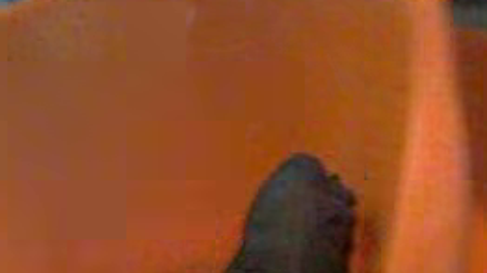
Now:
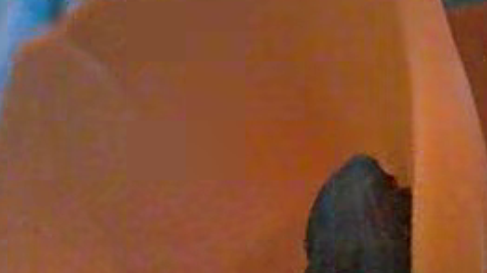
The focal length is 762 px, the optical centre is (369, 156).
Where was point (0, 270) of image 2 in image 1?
out of view
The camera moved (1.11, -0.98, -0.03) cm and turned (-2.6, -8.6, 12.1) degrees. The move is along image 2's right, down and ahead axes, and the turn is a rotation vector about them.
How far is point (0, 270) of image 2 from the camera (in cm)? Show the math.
Match in image 1: out of view, so can't triangulate
Estimated depth ≈ 20.3 cm
